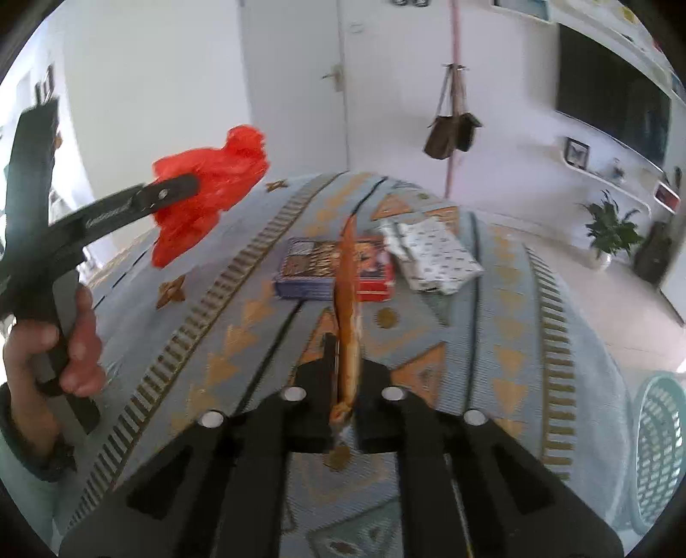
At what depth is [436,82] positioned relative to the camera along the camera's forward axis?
3.752 ft

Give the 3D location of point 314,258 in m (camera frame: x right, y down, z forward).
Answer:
(-0.023, -0.016, 0.212)

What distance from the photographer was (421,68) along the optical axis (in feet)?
3.665

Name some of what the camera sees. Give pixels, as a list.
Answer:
- green basket (660, 450)

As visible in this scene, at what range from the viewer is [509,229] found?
4.985 ft

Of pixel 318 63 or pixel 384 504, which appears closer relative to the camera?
pixel 384 504

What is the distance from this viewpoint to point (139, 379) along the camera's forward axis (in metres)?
0.142

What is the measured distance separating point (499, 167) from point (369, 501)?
5.771 ft

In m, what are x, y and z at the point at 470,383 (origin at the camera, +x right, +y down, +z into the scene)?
(0.077, 0.063, 0.136)

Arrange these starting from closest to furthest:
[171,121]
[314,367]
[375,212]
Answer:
[314,367] → [375,212] → [171,121]

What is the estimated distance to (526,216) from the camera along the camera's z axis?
56.60 inches

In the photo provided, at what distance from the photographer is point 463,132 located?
1103 mm

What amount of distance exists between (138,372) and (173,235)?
0.108 metres

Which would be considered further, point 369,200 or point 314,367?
point 369,200

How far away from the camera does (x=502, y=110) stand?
1.085m

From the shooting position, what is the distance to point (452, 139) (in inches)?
44.39

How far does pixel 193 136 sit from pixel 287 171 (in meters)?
0.838

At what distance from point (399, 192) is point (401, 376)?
0.236 m
